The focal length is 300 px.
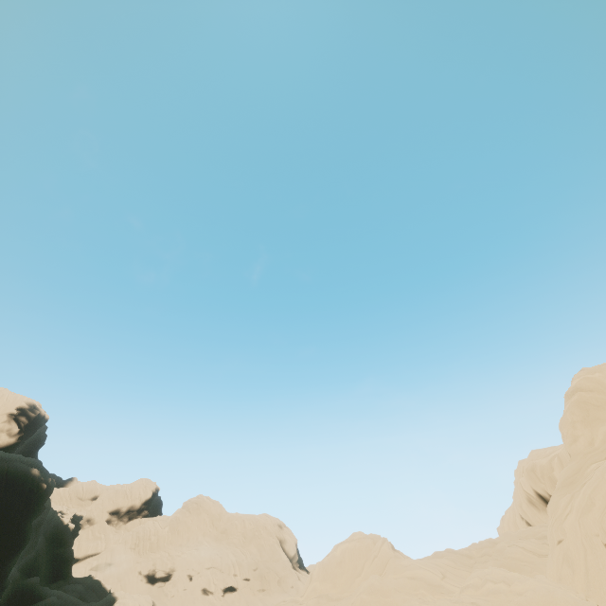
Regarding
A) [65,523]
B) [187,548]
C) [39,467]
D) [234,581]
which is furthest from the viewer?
[187,548]

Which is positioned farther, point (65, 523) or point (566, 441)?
point (65, 523)

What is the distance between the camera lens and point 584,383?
22844 mm

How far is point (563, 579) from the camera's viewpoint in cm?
1461

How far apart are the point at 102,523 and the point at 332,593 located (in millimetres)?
86808

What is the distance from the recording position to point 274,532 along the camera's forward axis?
249 ft

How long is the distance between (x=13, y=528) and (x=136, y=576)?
5120cm

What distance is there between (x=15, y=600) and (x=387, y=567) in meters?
44.3

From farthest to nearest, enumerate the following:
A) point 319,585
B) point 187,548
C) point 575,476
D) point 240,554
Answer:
1. point 187,548
2. point 240,554
3. point 319,585
4. point 575,476

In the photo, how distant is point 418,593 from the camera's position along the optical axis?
55.0 feet

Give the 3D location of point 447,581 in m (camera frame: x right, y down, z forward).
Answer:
(8.47, 16.35, 17.77)

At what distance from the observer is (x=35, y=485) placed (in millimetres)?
36031

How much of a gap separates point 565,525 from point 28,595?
54.8 metres

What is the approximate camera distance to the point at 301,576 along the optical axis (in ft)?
217

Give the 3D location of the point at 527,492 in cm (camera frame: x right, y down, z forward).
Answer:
(2020, 1705, 2722)

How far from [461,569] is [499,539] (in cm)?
655

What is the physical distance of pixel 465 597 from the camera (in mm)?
12602

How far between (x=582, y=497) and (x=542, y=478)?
13351mm

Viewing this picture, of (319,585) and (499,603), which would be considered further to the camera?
(319,585)

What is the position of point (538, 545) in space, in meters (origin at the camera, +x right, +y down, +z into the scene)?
(16.40, 16.93, 21.12)

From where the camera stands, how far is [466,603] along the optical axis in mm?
11828

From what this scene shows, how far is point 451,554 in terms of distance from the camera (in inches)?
912

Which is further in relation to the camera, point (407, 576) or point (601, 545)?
point (407, 576)
